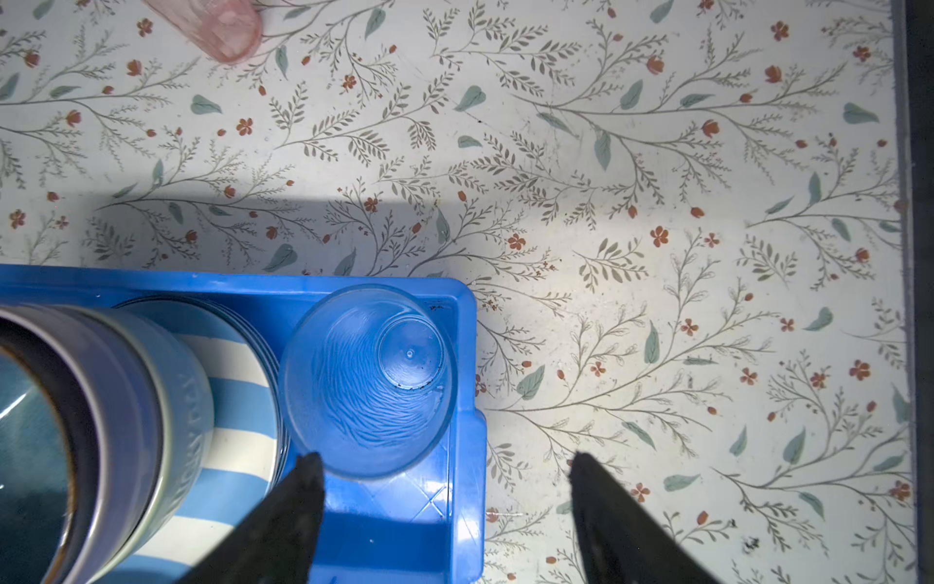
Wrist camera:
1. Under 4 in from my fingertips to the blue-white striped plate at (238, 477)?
no
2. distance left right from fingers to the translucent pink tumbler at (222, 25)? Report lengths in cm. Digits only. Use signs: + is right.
-18.8
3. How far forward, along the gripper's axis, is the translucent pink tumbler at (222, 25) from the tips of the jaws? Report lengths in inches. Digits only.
11.0
